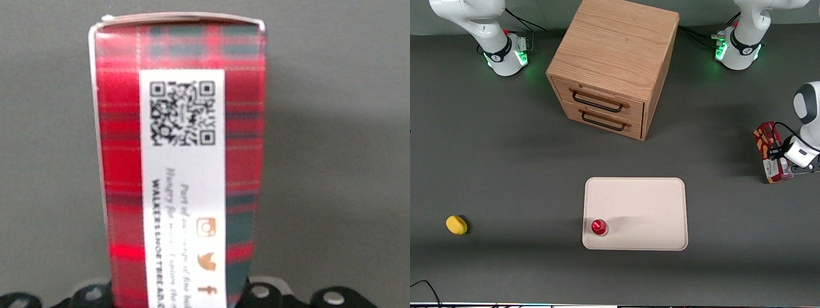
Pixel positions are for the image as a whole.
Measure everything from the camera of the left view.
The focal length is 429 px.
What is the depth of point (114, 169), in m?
0.102
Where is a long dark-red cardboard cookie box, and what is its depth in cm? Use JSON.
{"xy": [178, 178], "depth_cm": 10.1}
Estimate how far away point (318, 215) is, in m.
0.249
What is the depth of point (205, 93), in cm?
9.6
